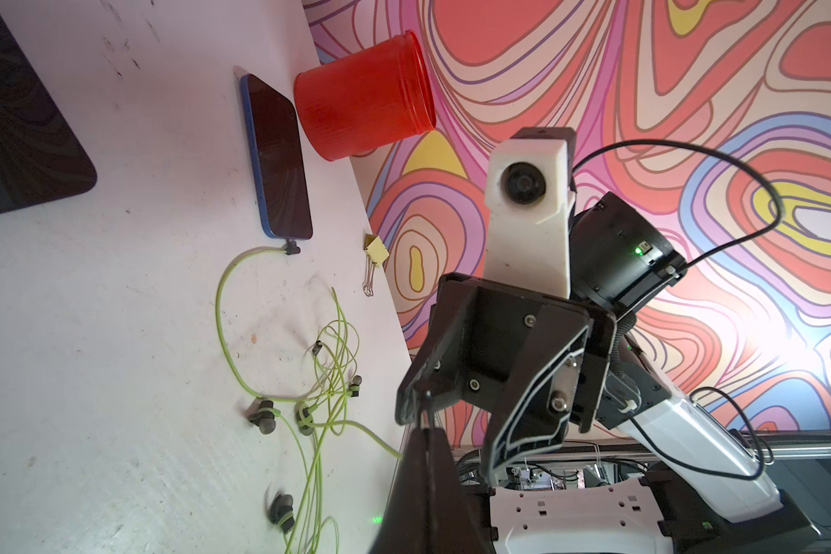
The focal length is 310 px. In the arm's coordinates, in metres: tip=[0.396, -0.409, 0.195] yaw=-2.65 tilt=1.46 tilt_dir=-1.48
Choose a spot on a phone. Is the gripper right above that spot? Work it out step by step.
Phone: at (271, 118)
Going straight down, the gripper lands at: (34, 476)
Gap right in the picture ≈ -0.001 m
Gap up in the picture ≈ 0.291 m
Picture right, in the arm's axes = (cos(yaw), sin(yaw)) = (cos(-2.65), sin(-2.65)) = (-0.882, -0.472)
Picture up, in the arm's axes = (-sin(yaw), cos(yaw)) = (0.472, -0.882)
Move = gap right * picture right + gap up * picture up = -0.001 * (-0.882, -0.472) + 0.291 * (0.472, -0.882) = (0.138, -0.256) m
Goal = tip + move = (0.396, -0.409) + (0.138, -0.256) = (0.534, -0.665) m
Distance to move = sqrt(0.138^2 + (-0.256)^2) = 0.291 m
Lined up (within 0.02 m)? 0.291 >= 0.02, so no
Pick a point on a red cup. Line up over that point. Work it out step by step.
Red cup: at (364, 99)
Going straight down, the gripper lands at: (34, 476)
Gap right in the picture ≈ 0.033 m
Gap up in the picture ≈ 0.356 m
Picture right, in the arm's axes = (cos(yaw), sin(yaw)) = (cos(-2.65), sin(-2.65)) = (-0.882, -0.472)
Picture up, in the arm's axes = (-sin(yaw), cos(yaw)) = (0.472, -0.882)
Move = gap right * picture right + gap up * picture up = 0.033 * (-0.882, -0.472) + 0.356 * (0.472, -0.882) = (0.139, -0.330) m
Goal = tip + move = (0.396, -0.409) + (0.139, -0.330) = (0.535, -0.739) m
Distance to move = sqrt(0.139^2 + (-0.330)^2) = 0.358 m
Lined up before the move (within 0.02 m)? 0.358 >= 0.02, so no
